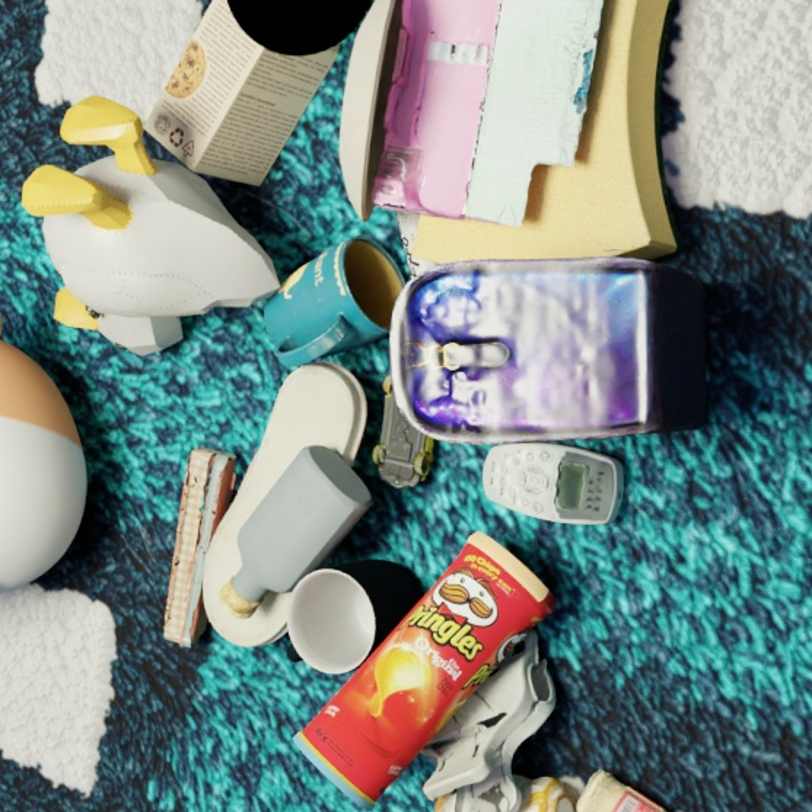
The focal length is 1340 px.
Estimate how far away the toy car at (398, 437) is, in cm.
111.3
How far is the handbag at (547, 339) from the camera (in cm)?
96.5
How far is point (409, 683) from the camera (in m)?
0.985
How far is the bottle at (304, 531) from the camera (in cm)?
110.2
